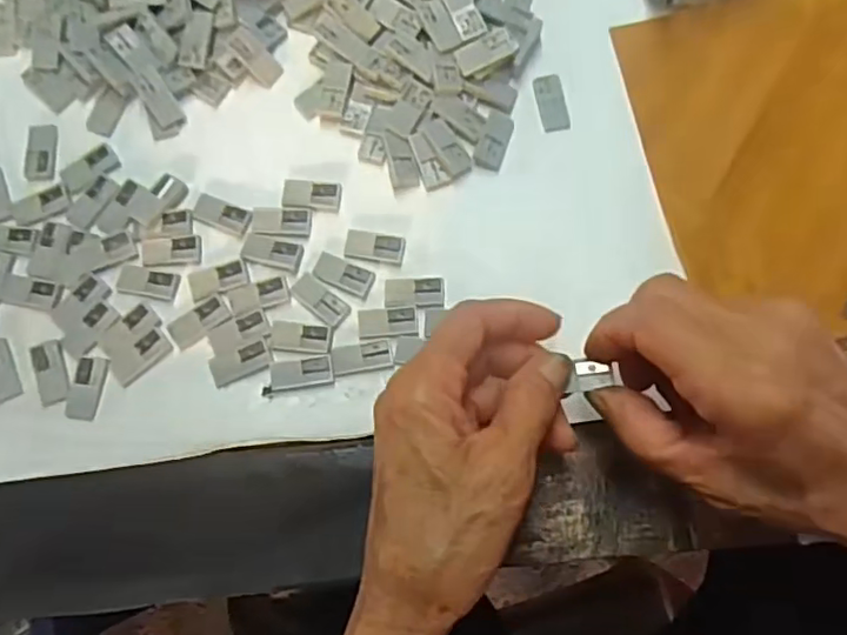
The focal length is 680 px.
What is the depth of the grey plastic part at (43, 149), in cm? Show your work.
Edge pixels: (43, 125), (38, 181)
True size ≈ 2.8 cm
Size in pixels = √((43 − 38)² + (181 − 125)²) = 56 px
Distance = focal length × true size ÷ size in pixels = 680 × 2.8 ÷ 56 = 34.0 cm
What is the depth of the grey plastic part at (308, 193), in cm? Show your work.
Edge pixels: (282, 192), (341, 198)
True size ≈ 2.8 cm
Size in pixels = √((341 − 282)² + (198 − 192)²) = 59 px
Distance = focal length × true size ÷ size in pixels = 680 × 2.8 ÷ 59 = 32.3 cm
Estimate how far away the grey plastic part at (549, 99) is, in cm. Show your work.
Edge pixels: (544, 75), (558, 131)
True size ≈ 2.8 cm
Size in pixels = √((558 − 544)² + (131 − 75)²) = 58 px
Distance = focal length × true size ÷ size in pixels = 680 × 2.8 ÷ 58 = 32.8 cm
